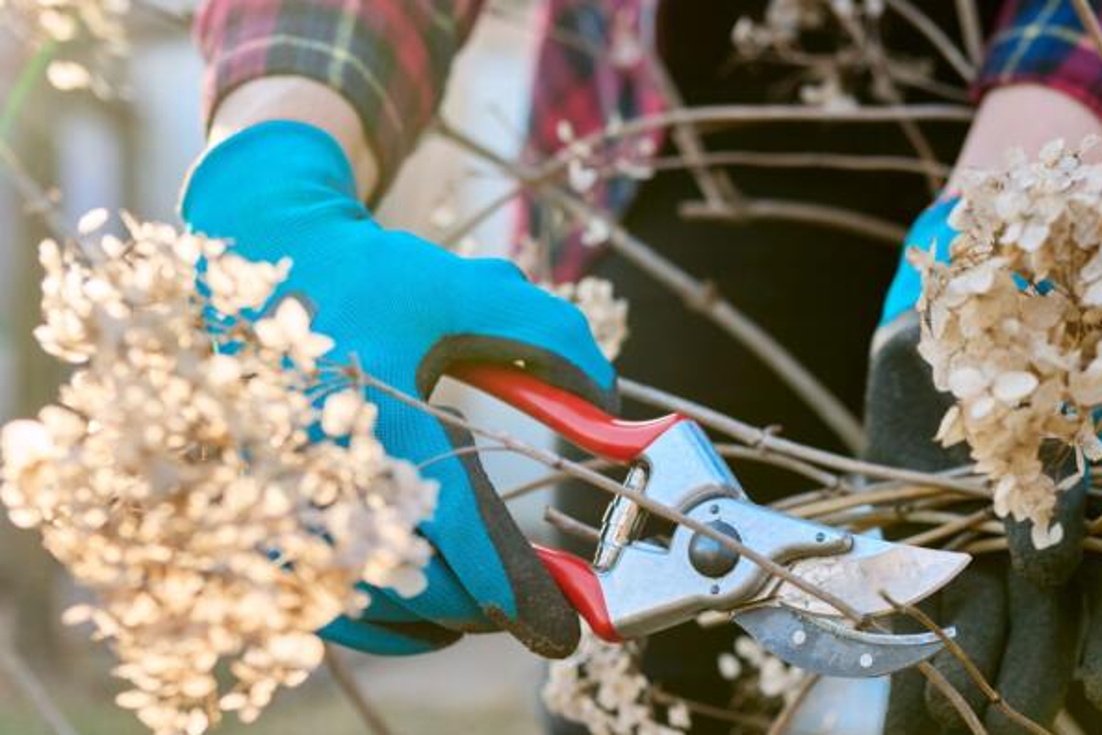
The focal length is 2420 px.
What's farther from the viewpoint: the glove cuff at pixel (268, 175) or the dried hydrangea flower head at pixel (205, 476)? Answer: Comparing the dried hydrangea flower head at pixel (205, 476) and the glove cuff at pixel (268, 175), the more distant object is the glove cuff.
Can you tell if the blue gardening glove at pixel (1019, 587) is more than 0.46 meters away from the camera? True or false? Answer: true
